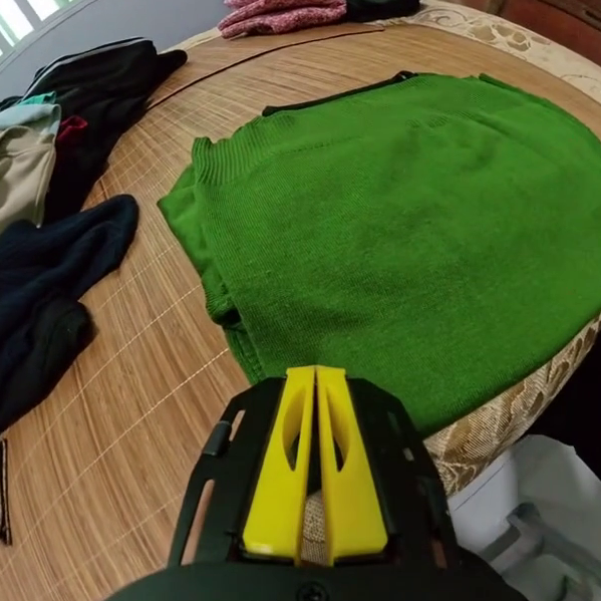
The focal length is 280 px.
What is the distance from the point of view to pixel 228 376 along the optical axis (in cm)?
25.1

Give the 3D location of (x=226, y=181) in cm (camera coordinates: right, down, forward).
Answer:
(-8.3, -13.8, 31.3)

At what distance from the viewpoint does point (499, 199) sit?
0.261 m

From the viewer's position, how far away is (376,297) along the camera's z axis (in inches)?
8.64

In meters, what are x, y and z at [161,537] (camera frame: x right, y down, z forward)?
(-0.136, 0.207, 0.181)

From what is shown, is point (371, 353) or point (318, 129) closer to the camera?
point (371, 353)

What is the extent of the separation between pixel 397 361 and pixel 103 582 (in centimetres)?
38.8

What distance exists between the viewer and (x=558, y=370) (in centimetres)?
21.8

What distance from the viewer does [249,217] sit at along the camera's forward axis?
0.264m

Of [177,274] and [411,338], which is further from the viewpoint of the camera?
[177,274]

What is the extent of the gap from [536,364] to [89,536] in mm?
481

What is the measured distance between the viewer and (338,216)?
253 mm

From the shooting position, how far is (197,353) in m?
0.270

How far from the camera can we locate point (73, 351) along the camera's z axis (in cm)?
29.9

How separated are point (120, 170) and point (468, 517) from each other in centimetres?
136.4

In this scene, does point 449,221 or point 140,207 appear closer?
point 449,221

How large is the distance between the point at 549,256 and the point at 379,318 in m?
0.198

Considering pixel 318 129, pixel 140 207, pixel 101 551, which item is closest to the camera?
pixel 101 551

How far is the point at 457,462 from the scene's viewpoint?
0.194 metres

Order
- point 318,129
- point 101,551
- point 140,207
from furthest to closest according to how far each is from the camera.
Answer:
point 140,207
point 318,129
point 101,551

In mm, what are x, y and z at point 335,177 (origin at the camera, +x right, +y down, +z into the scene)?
(34, -127, 283)

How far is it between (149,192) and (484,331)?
51.0cm

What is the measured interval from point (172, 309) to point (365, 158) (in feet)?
0.890
